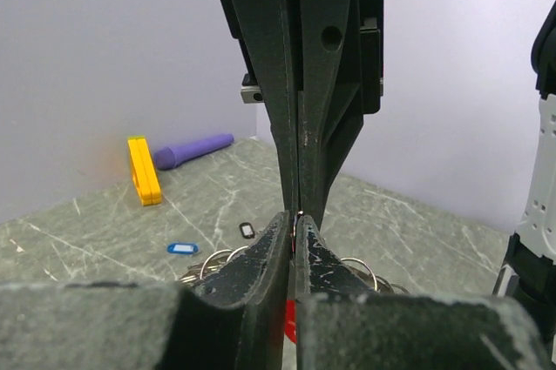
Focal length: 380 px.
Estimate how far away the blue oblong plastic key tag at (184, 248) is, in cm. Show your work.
Physical size ≈ 4.9 cm
Edge pixels: (167, 247), (198, 249)
Size in pixels = sqrt((198 - 167)^2 + (249 - 247)^2) = 31 px
Distance from the camera = focal length * physical size / size in pixels = 380 * 4.9 / 31 = 60.1 cm
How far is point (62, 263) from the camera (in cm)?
54.9
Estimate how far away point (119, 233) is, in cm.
62.5
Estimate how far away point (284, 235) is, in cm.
11.7
